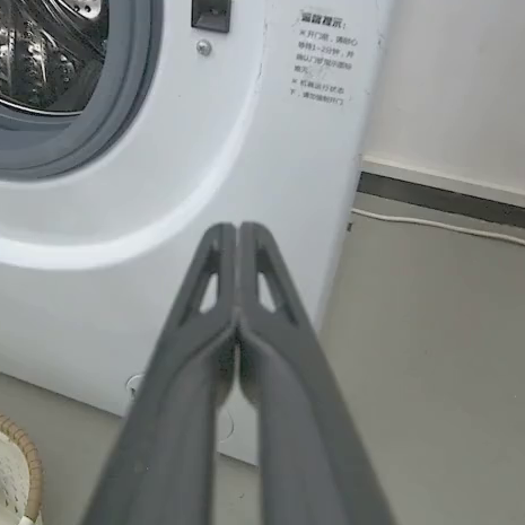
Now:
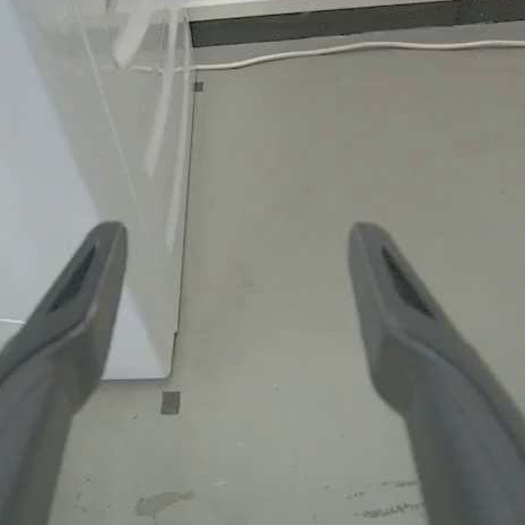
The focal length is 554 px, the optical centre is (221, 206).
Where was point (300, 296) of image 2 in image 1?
[402, 442]
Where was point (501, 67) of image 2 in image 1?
out of view
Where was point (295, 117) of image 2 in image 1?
[429, 282]
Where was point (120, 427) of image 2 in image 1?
[227, 497]
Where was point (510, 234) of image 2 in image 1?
out of view
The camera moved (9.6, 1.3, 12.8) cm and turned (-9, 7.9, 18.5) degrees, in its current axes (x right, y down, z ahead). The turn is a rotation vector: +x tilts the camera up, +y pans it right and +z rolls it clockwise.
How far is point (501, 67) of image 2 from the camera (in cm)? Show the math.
Same point in image 1: out of view, so can't triangulate
Depth ~ 71.5 cm
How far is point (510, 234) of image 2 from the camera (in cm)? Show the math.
Same point in image 1: out of view, so can't triangulate
Depth ~ 56.1 cm
